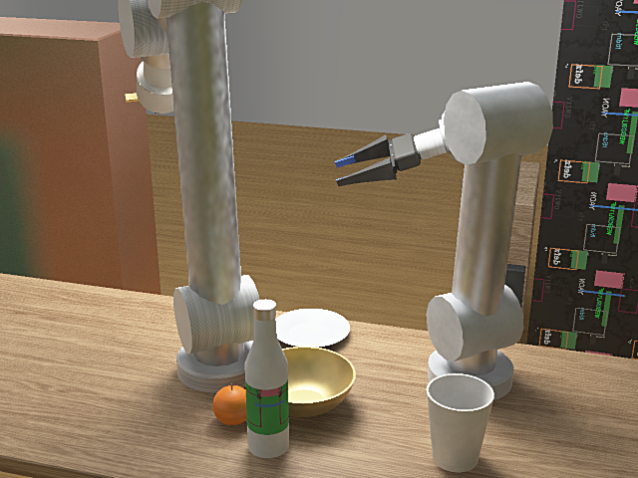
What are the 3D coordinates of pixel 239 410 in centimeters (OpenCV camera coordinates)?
(-11.7, 25.4, 129.6)

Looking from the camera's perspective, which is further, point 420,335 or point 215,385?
point 420,335

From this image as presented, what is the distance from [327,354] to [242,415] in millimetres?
188

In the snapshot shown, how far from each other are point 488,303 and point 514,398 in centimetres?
17.2

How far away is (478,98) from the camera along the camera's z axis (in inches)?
46.91

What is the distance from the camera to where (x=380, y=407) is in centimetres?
136.6

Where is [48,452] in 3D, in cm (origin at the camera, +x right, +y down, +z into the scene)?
(-38.9, 30.8, 126.2)

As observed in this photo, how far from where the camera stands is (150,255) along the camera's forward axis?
245.6 cm

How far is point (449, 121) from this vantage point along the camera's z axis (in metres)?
1.256

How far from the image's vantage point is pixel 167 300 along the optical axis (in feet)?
5.562

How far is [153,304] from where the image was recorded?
1.680 m

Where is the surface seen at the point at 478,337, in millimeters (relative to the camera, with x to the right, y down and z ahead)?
(241, 149, 1336)

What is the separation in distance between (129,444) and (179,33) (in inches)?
23.47

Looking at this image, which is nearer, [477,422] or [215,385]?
[477,422]

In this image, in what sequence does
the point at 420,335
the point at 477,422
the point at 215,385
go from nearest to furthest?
the point at 477,422 → the point at 215,385 → the point at 420,335

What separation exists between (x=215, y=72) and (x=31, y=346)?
623mm

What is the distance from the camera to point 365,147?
1.763 metres

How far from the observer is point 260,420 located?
4.025 ft

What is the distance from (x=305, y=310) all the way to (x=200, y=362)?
27.3 cm

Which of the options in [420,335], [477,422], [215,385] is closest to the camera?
[477,422]

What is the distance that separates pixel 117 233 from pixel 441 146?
37.49 inches

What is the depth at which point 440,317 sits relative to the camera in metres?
1.374
